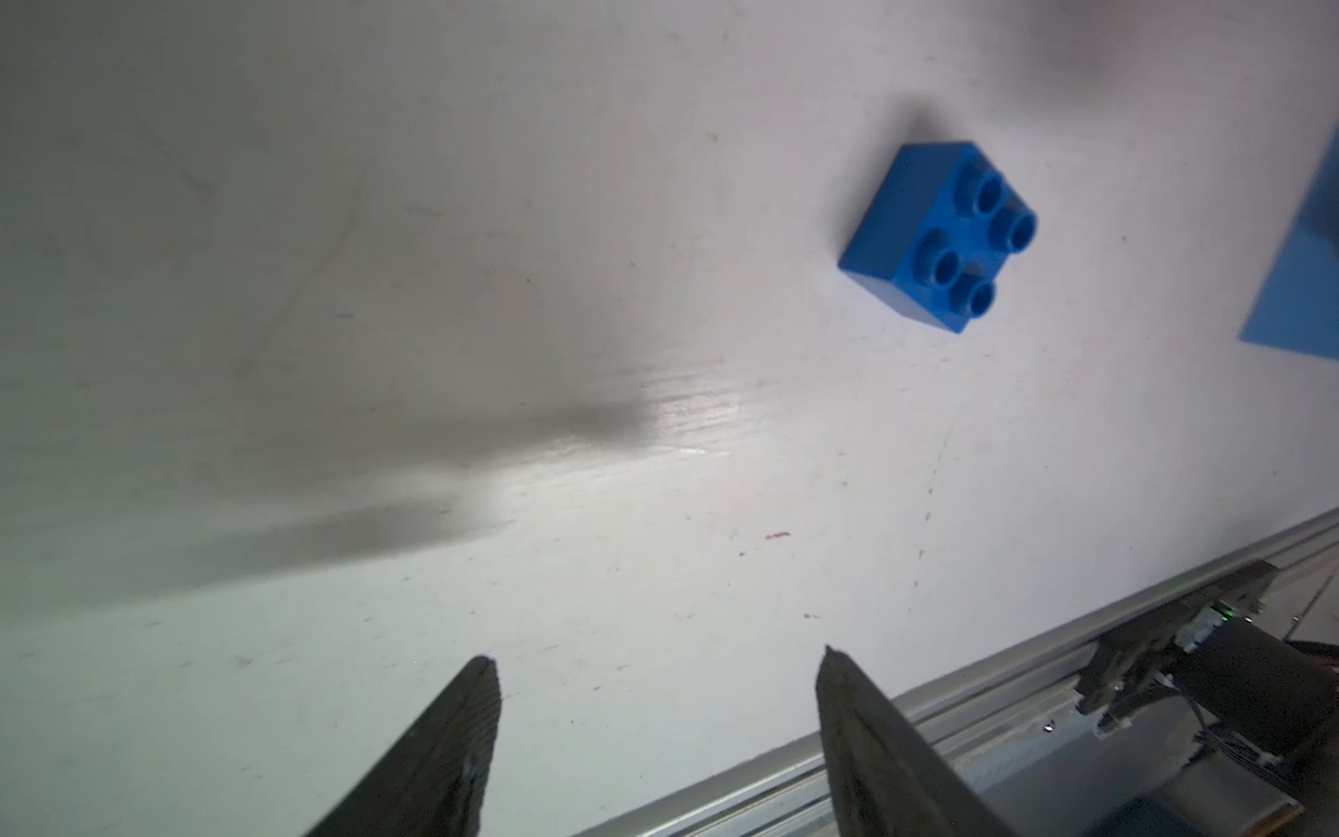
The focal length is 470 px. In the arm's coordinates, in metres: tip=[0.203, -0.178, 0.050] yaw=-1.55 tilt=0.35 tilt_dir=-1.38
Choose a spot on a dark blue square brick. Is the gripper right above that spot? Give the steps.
Dark blue square brick: at (946, 222)
Spot straight below the gripper: (613, 546)
Gap right in the image ≈ 0.076 m
Gap up in the image ≈ 0.079 m
Image right, in the arm's axes = (cos(yaw), sin(yaw)) = (cos(-1.55), sin(-1.55)) = (0.021, -1.000)
Image up, in the arm's axes = (-sin(yaw), cos(yaw)) = (1.000, 0.021)
Move = gap right * image right + gap up * image up = 0.076 * (0.021, -1.000) + 0.079 * (1.000, 0.021) = (0.081, -0.074) m
New position = tip + move = (0.203, -0.178) + (0.081, -0.074) = (0.284, -0.252) m
Distance to move = sqrt(0.081^2 + (-0.074)^2) = 0.110 m
Lined up (within 0.02 m)? 0.110 >= 0.02, so no
